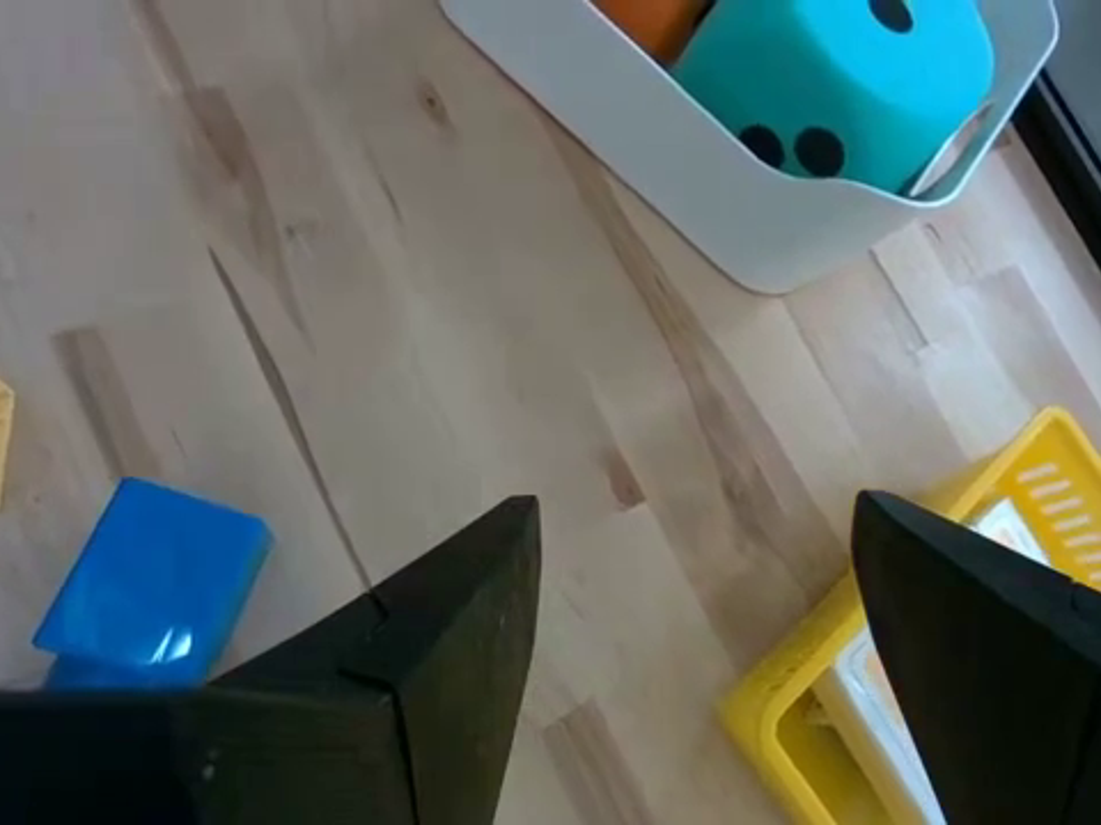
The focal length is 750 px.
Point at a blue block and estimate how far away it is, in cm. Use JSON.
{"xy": [150, 571], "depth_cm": 16.1}
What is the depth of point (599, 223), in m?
0.27
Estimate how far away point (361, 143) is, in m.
0.24
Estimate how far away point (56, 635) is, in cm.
15.2
